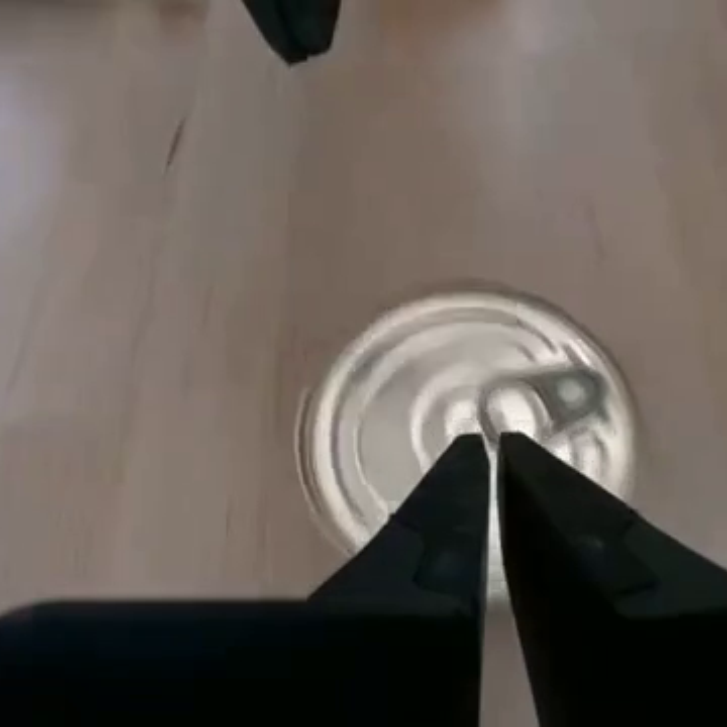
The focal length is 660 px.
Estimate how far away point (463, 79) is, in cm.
28.1
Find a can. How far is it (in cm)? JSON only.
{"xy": [471, 362], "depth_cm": 21.9}
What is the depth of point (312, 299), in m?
0.235
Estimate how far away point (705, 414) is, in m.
0.206
